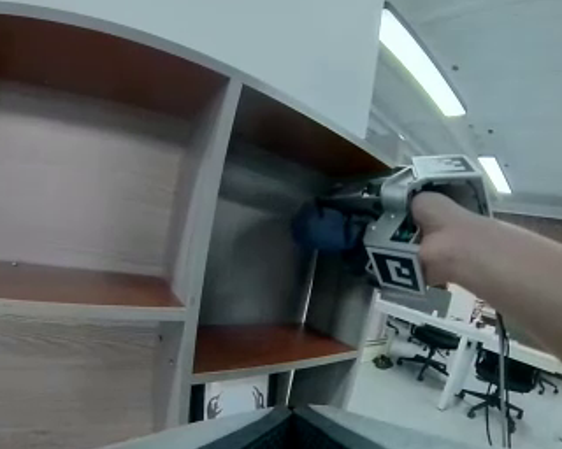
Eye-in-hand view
**Question:** Estimate the distance from the camera to the surface at (x=125, y=207). [centimeters]
**Answer:** 29.6 cm

**Question:** Tell me how far into the scene the surface at (x=399, y=377) sits, measured from the camera. [centimeters]
**Answer:** 229.4 cm

**Question:** How far is the surface at (x=308, y=293) from me, looking through this camera, in centimeters?
**Answer:** 46.0 cm

**Question:** Which lies at a shorter distance from the camera: the surface at (x=501, y=116) or the surface at (x=93, y=86)?
**Answer:** the surface at (x=93, y=86)

